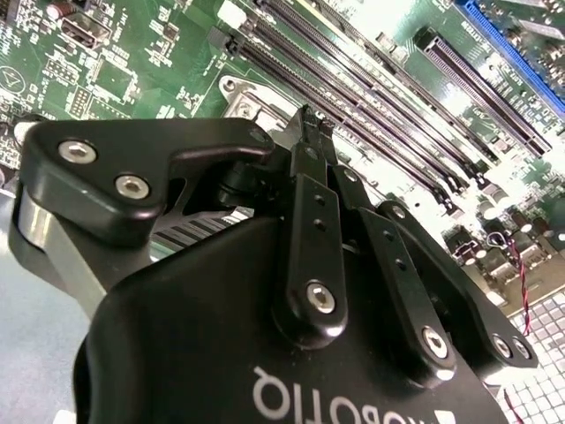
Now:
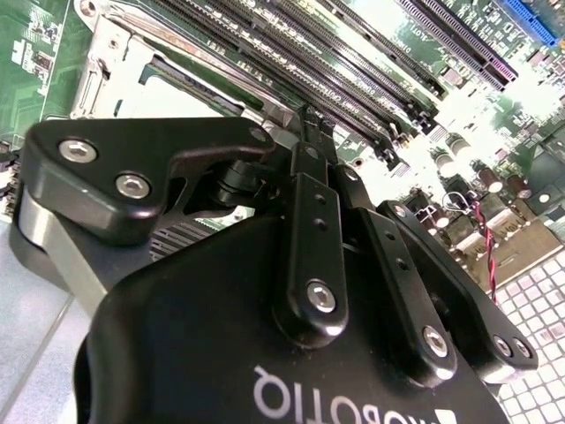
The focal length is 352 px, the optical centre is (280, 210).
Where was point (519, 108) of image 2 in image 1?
[548, 168]
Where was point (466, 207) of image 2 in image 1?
[503, 243]
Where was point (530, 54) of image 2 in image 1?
[560, 130]
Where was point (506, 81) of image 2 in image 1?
[543, 152]
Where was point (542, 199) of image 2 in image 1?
[561, 237]
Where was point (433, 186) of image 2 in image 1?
[473, 224]
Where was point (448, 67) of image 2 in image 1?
[497, 138]
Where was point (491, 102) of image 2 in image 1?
[527, 163]
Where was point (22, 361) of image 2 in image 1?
hidden
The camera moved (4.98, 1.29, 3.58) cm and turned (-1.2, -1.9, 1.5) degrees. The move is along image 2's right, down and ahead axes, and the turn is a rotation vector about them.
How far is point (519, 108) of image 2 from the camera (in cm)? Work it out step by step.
Match in image 1: (548, 168)
Lens distortion: small
Without the rotation = (548, 168) rotated by (1.2, 1.9, -1.5) degrees = (566, 152)
Disparity in x = 566 − 519 = 47 px
Pixels from centre = 566 − 280 = 286 px
Depth = (focal length × move right − pixels from centre × move ahead) / disparity = (352 × 4.98 − 286 × 3.58) / 47 = (1752.96 − 1023.88) / 47 = 729.08 / 47 = 15.5 cm
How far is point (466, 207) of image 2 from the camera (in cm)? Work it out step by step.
Match in image 1: (503, 243)
Lens distortion: small
Without the rotation = (503, 243) rotated by (1.2, 1.9, -1.5) degrees = (520, 230)
Disparity in x = 520 − 466 = 54 px
Pixels from centre = 520 − 280 = 240 px
Depth = (focal length × move right − pixels from centre × move ahead) / disparity = (352 × 4.98 − 240 × 3.58) / 54 = (1752.96 − 859.2) / 54 = 893.76 / 54 = 16.6 cm
